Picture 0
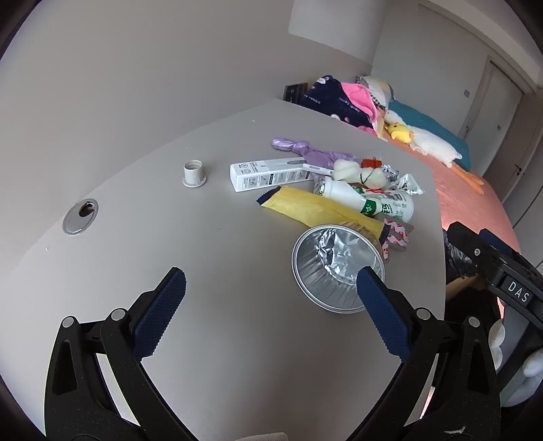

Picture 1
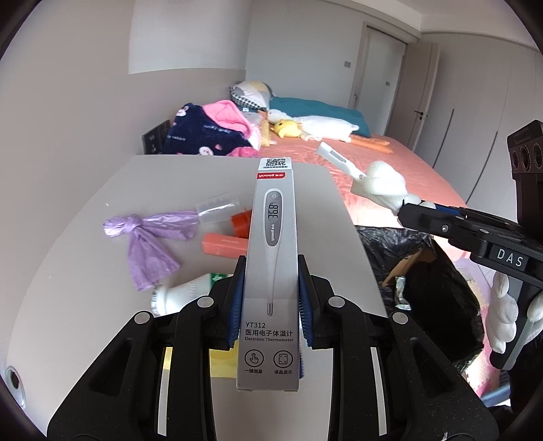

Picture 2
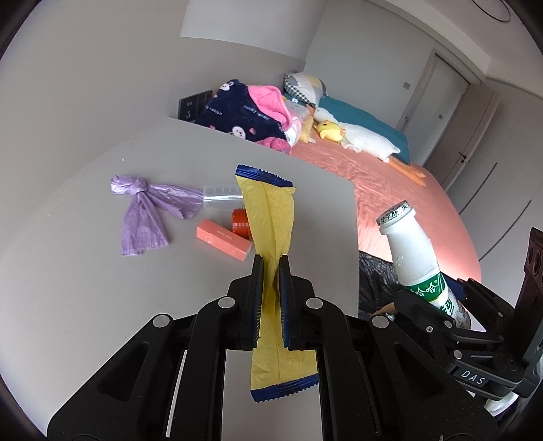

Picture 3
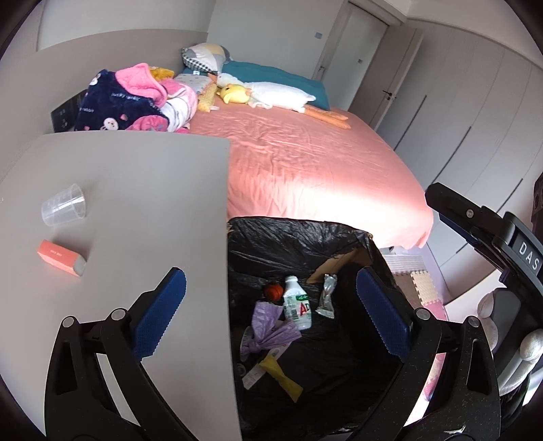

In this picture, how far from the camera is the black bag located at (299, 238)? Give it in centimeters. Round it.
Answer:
42 cm
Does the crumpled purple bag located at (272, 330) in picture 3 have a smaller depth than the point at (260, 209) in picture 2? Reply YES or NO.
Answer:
NO
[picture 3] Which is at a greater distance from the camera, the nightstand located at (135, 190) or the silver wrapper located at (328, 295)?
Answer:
The silver wrapper
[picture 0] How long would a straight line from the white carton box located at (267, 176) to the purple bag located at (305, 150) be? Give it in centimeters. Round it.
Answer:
9 cm
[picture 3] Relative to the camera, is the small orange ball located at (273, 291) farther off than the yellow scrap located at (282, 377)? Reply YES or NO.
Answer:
YES
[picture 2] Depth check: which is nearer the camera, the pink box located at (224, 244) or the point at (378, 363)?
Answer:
The point at (378, 363)
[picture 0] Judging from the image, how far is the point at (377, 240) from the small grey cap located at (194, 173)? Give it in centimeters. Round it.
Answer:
22 cm
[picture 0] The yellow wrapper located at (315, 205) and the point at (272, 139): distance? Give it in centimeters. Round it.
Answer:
21 cm
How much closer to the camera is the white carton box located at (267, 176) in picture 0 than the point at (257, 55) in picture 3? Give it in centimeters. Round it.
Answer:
188 cm
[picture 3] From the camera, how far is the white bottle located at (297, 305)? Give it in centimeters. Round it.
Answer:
47 cm
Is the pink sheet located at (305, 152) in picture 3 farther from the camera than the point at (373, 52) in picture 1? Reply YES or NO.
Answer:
NO
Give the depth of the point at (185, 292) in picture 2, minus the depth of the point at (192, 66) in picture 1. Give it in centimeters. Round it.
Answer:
-49 cm
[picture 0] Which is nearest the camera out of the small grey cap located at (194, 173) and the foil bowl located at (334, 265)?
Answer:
The foil bowl
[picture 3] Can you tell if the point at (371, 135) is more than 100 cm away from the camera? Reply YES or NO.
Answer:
YES
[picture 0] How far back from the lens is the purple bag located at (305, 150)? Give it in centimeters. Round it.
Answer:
31 cm
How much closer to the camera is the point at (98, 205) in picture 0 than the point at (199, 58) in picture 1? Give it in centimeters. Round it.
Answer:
52 cm
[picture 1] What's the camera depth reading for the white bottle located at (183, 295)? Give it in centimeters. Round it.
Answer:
16 cm
